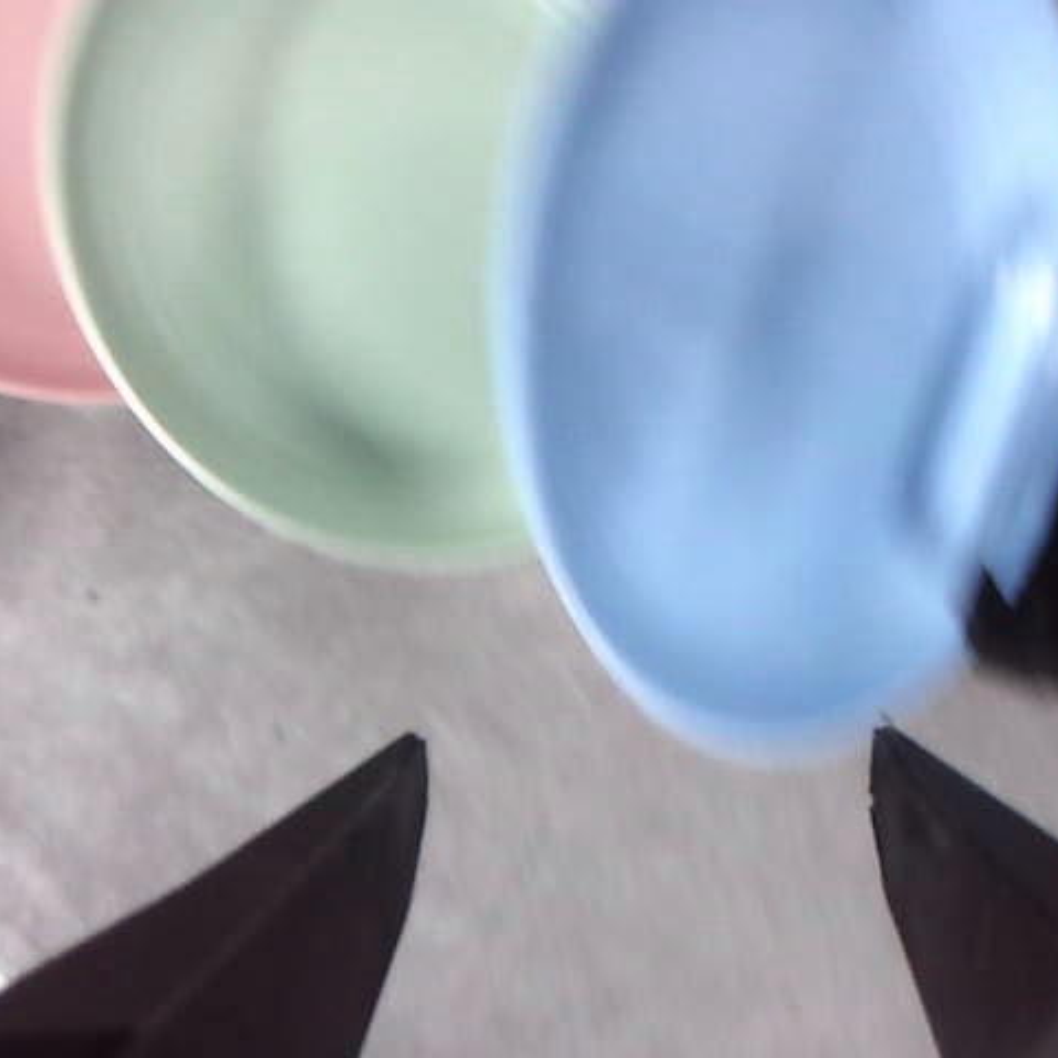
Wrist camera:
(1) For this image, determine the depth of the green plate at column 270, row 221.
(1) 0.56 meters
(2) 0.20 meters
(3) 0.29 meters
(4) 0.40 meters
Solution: 3
